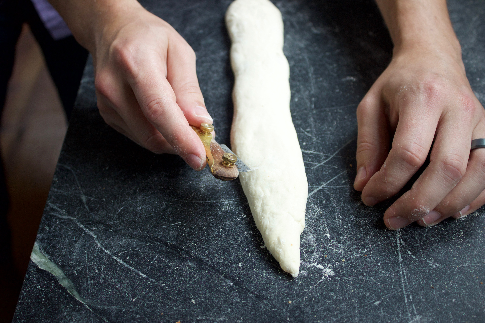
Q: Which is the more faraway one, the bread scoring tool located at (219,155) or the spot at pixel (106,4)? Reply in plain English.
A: My answer is the spot at pixel (106,4).
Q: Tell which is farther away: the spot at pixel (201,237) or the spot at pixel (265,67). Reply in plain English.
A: Farther: the spot at pixel (265,67)
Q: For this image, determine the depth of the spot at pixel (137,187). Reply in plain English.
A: 30.2 cm, roughly.
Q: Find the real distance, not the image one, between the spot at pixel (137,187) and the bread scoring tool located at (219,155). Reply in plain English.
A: 7.9 cm
